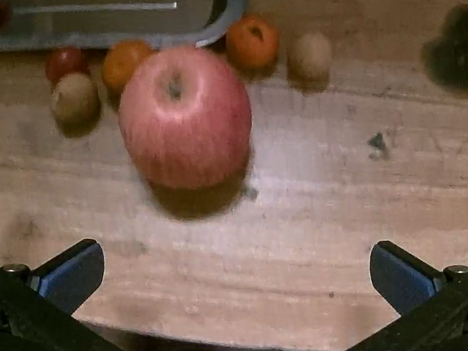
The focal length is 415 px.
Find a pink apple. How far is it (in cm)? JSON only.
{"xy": [185, 115], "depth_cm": 17.3}
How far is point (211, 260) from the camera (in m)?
0.198
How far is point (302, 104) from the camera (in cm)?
22.9
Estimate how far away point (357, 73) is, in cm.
23.6
